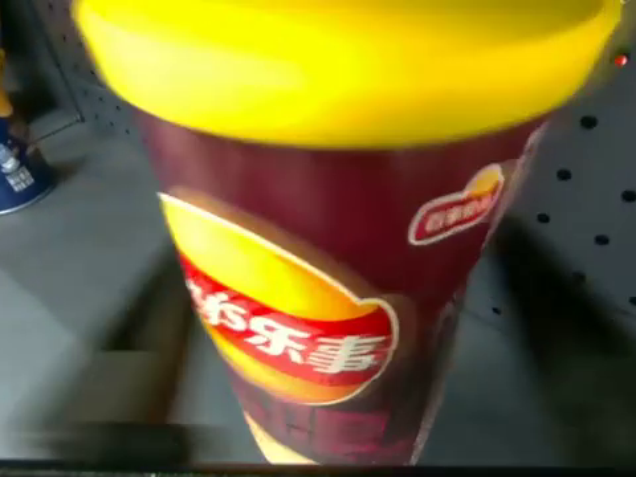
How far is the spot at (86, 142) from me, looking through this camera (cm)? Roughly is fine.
41 centimetres.

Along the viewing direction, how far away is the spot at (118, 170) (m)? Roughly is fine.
0.38 metres.

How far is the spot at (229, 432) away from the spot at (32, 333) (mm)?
139 millimetres.

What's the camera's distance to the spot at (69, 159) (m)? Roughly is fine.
0.39 metres.

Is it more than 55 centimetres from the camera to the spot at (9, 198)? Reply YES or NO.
NO.

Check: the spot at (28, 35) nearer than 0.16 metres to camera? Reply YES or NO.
NO.

